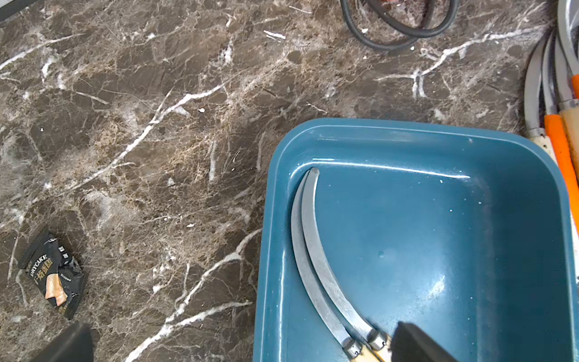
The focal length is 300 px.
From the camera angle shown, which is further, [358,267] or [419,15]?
[419,15]

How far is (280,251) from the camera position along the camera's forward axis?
0.315 m

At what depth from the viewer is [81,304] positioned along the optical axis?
294 mm

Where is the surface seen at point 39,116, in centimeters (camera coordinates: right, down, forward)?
(-28.8, -6.9, 30.6)

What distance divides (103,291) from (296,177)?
0.231 m

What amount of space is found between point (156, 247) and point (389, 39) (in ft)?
1.116

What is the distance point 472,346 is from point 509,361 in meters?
0.028

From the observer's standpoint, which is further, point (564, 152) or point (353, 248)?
point (564, 152)

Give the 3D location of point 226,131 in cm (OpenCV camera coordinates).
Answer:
(-7.2, -5.2, 33.1)

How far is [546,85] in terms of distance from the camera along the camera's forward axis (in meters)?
0.373

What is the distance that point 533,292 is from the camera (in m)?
0.304

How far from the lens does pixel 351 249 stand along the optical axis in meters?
0.330

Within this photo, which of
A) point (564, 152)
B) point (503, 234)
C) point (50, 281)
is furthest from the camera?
point (564, 152)

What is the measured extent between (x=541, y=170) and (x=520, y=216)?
0.156 feet

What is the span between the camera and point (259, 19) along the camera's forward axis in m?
0.349

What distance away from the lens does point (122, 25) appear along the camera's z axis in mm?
328

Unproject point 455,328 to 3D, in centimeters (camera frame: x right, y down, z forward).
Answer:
(15.9, 13.5, 33.6)

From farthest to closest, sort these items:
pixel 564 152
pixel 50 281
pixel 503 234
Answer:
pixel 564 152 > pixel 503 234 > pixel 50 281

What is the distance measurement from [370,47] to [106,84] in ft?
1.008

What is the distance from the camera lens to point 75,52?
1.043 ft

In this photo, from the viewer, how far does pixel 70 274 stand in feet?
0.899

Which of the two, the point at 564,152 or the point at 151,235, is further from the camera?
the point at 564,152

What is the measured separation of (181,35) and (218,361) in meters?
0.337
